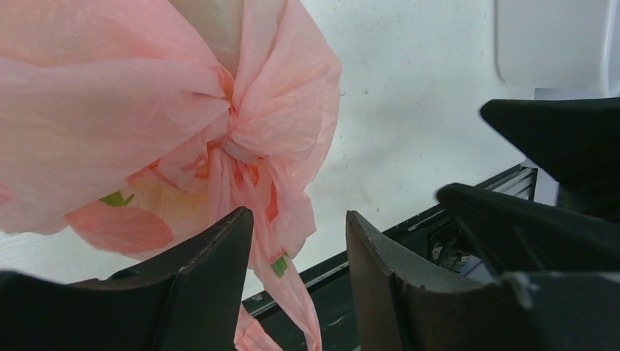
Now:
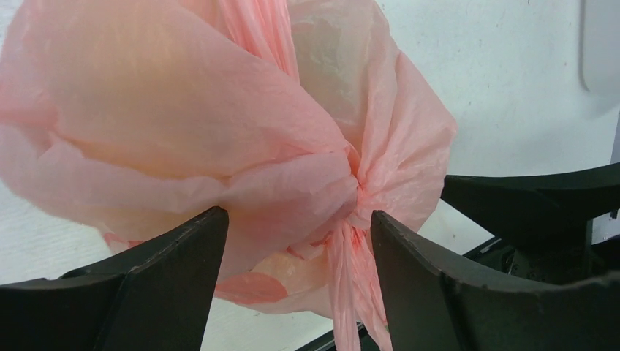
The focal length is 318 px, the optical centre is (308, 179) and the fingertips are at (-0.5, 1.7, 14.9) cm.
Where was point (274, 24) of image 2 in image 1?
out of view
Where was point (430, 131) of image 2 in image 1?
[307, 62]
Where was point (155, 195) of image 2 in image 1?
out of view
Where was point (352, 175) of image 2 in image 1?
[224, 99]
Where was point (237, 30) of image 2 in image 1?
out of view
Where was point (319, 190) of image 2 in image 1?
[177, 98]
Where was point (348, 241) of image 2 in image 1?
[228, 173]
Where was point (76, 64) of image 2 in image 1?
out of view
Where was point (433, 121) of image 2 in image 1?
[311, 53]
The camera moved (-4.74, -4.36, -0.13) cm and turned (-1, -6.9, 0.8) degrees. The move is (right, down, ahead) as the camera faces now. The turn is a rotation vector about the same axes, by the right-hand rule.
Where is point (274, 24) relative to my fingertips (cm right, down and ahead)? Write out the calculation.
Same point in image 1: out of view, so can't triangulate
Depth by eye ≈ 14.2 cm
Right of the camera = (x − centre x) × depth ÷ focal length = (274 − 308) × 14.2 ÷ 318 = -1.5 cm
Down from the camera = (y − centre y) × depth ÷ focal length = (24 − 179) × 14.2 ÷ 318 = -6.9 cm
From the fingertips = (right, down, depth) − fingertips = (-1.5, -6.9, 14.2) − (-0.5, 1.7, 14.9) = (-1.0, -8.6, -0.7) cm
Between the fingers? no
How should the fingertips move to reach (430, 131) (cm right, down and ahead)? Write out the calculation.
Same point in image 1: (307, 62)
Lens distortion: small
Corrected for the turn = (307, 62) rotated by (1, 6.9, -0.8) degrees = (344, 55)
Shift in x = 344 − 430 = -86 px
Pixels from centre = 344 − 308 = 36 px
Depth = (focal length × move right − pixels from centre × move ahead) ÷ shift = (318 × (-4.74) − 36 × (-0.13)) ÷ (-86) = (-1507.32 − (-4.68)) ÷ (-86) = -1502.64 ÷ (-86) = 17.5 cm
Right of the camera = (x − centre x) × depth ÷ focal length = (430 − 308) × 17.5 ÷ 318 = 6.7 cm
Down from the camera = (y − centre y) × depth ÷ focal length = (131 − 179) × 17.5 ÷ 318 = -2.6 cm
From the fingertips = (right, down, depth) − fingertips = (6.7, -2.6, 17.5) − (-0.5, 1.7, 14.9) = (7.2, -4.3, 2.6) cm
Between the fingers? no
